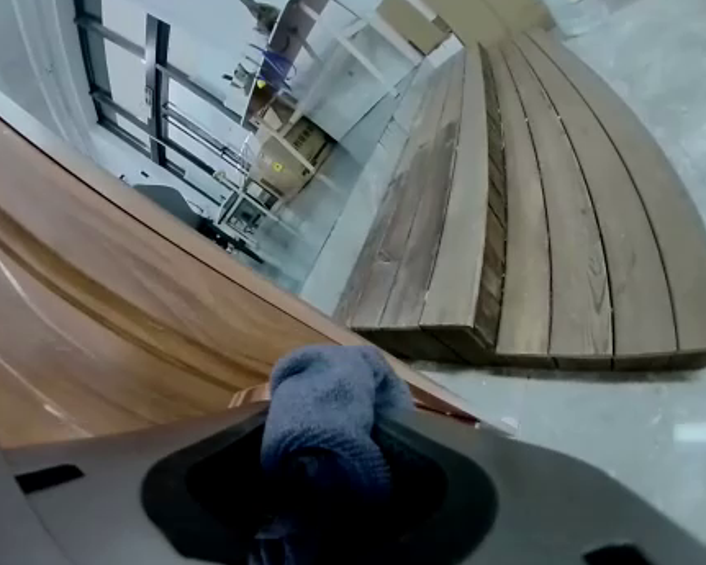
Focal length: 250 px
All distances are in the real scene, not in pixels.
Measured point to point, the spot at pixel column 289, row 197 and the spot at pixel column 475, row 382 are 219.9cm apart.
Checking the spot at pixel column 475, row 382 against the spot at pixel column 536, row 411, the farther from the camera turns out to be the spot at pixel column 475, row 382.
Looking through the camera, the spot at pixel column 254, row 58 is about 111.1cm away.
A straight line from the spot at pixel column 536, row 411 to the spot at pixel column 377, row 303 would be 34.2cm long.
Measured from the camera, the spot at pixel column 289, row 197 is 221.3cm away.
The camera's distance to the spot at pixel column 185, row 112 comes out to 279.6cm.
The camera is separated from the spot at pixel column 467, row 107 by 66.9cm.
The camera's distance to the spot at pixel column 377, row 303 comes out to 48.9cm.
